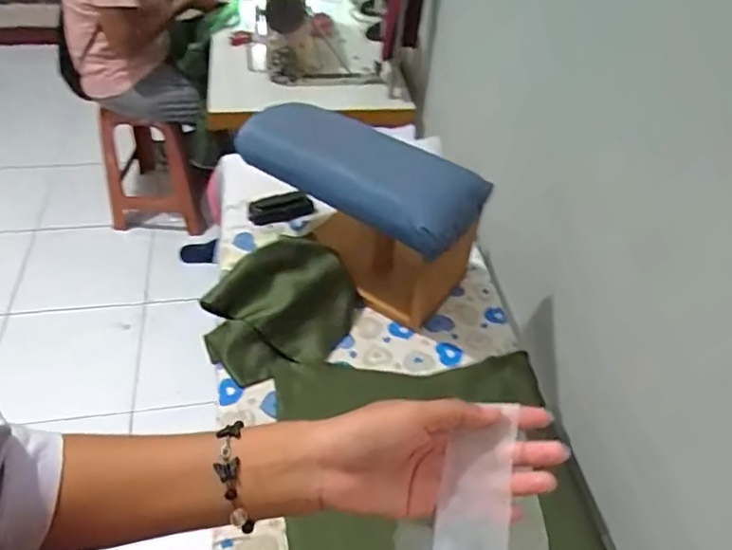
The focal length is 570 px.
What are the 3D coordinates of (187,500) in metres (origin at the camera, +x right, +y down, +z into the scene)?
(-0.109, 0.137, 0.346)

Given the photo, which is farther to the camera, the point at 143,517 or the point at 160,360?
the point at 160,360

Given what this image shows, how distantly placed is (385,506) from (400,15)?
3.734 ft

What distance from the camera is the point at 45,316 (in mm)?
1562

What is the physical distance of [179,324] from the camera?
1742mm

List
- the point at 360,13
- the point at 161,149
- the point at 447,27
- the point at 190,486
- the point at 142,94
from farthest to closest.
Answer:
the point at 161,149
the point at 142,94
the point at 360,13
the point at 447,27
the point at 190,486

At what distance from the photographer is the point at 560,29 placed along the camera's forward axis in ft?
4.140

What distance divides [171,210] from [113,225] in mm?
189

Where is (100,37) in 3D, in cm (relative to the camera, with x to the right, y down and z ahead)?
(-67.3, -60.3, 144.6)

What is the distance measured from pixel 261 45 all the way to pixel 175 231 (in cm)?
69.9

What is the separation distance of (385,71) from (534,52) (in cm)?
34.3

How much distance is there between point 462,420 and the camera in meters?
0.374

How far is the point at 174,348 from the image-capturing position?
1794 mm

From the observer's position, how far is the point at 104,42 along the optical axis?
147.7 cm

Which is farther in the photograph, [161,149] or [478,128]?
[161,149]

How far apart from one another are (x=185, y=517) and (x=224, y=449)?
45 millimetres

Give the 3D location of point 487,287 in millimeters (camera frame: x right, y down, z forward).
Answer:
(182, 19, 850)

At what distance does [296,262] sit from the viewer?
780mm

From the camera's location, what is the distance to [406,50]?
130.0 cm

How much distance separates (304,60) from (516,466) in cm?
109.8

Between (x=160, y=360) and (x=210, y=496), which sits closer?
(x=210, y=496)

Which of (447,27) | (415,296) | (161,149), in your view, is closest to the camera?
(415,296)

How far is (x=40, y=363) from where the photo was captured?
162.1 centimetres
